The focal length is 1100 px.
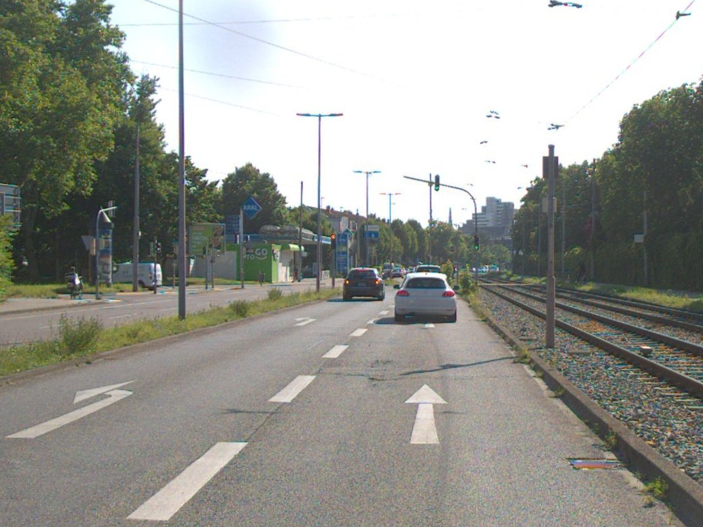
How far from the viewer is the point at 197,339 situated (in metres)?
23.1

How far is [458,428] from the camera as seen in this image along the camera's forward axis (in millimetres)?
10570

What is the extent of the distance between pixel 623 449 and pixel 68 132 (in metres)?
69.7

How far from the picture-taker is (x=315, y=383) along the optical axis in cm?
1480

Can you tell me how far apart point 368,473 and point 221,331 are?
57.6 feet

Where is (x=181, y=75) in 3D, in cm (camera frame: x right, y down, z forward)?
(-406, -430, 2672)

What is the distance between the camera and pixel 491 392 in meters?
13.5

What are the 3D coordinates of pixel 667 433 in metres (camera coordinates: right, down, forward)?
(2.85, 1.47, 9.72)

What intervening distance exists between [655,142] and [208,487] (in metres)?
63.8

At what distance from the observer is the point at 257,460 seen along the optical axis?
8.89 metres

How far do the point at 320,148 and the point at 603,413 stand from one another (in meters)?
44.8

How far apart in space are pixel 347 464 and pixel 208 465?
1.08 meters

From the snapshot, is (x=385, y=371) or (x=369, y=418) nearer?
(x=369, y=418)

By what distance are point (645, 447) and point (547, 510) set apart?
6.91 feet

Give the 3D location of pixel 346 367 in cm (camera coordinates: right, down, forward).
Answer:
(-6, 152, 1690)

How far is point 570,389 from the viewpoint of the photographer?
1305 centimetres

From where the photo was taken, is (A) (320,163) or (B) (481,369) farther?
(A) (320,163)

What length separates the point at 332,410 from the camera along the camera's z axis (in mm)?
11965

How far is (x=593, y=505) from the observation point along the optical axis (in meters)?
7.16

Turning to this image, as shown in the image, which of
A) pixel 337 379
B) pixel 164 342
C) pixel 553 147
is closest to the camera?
pixel 337 379

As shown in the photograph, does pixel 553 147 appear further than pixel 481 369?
Yes

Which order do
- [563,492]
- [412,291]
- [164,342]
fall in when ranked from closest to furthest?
[563,492] → [164,342] → [412,291]

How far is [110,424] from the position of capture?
10792mm
